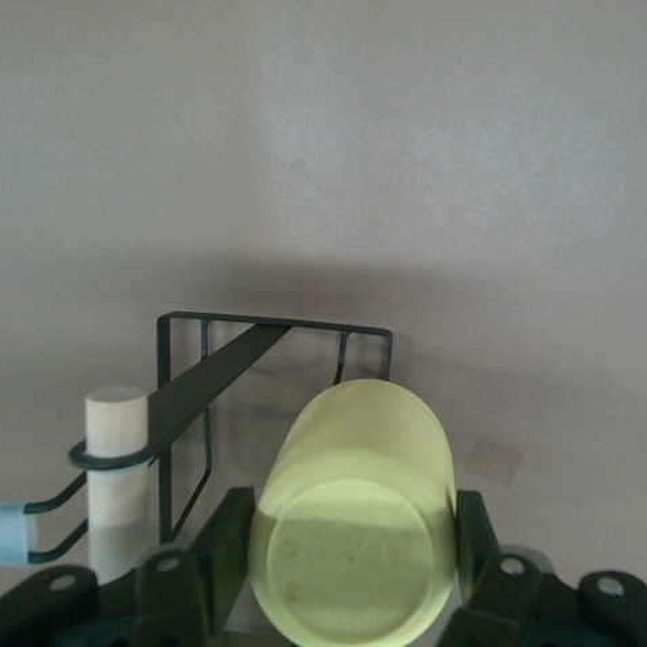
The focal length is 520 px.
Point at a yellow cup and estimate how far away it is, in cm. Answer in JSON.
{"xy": [351, 533], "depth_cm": 13.7}
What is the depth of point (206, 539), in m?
0.126
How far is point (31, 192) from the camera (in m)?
0.286
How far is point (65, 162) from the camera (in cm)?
28.2
